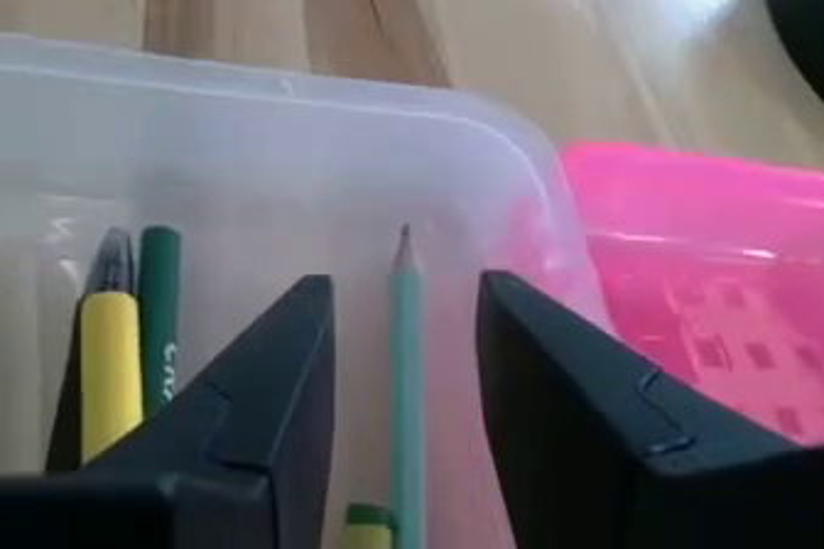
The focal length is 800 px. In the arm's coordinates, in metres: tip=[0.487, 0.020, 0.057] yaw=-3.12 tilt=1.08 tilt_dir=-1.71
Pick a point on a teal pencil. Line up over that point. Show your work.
Teal pencil: pixel (405, 481)
Where the gripper would land: (295, 449)
Offset right in the image ≈ 0.018 m
Offset up in the image ≈ -0.007 m
Image right, in the arm's axes = (cos(yaw), sin(yaw)) = (cos(-3.12), sin(-3.12)) = (-1.000, -0.022)
Image up, in the arm's axes = (-sin(yaw), cos(yaw)) = (0.022, -1.000)
Move = offset right × image right + offset up × image up = 0.018 × (-1.000, -0.022) + (-0.007) × (0.022, -1.000) = (-0.018, 0.007) m
Goal = tip + move = (0.487, 0.020) + (-0.018, 0.007) = (0.469, 0.027) m
Length of the move = √((-0.018)² + 0.007²) = 0.019 m
Lined up already (within 0.02 m)? 0.019 < 0.02, so yes
